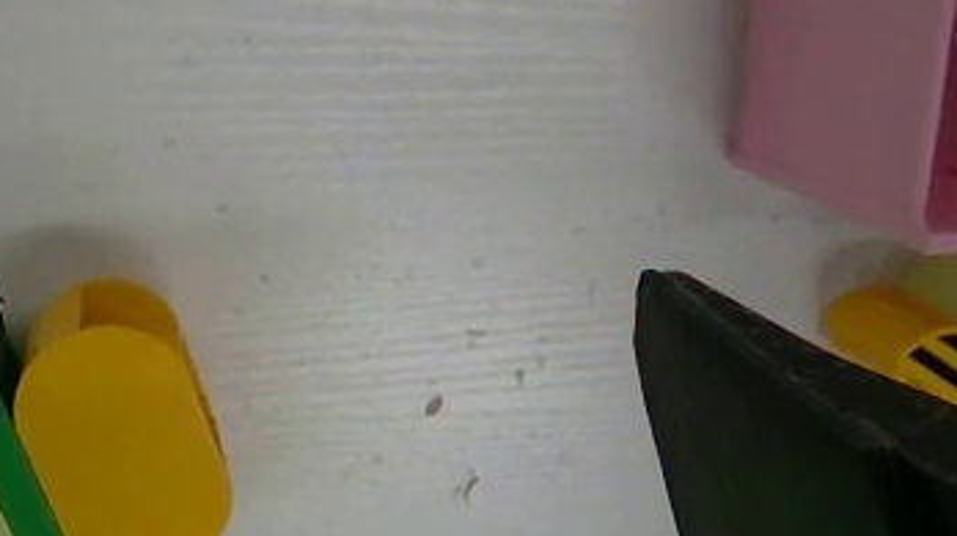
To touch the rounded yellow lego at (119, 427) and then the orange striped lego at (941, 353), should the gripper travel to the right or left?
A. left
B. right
B. right
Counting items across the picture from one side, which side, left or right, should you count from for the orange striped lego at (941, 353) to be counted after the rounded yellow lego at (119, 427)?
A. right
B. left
B. left
